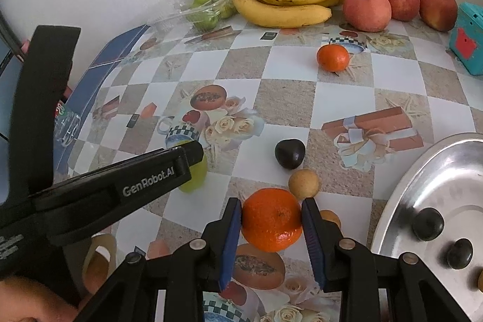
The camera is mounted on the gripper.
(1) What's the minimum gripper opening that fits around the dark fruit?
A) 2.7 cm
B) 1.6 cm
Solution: A
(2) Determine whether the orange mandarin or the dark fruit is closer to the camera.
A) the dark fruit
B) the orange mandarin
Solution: B
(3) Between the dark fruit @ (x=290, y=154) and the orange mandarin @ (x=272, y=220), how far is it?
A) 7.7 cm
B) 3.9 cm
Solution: A
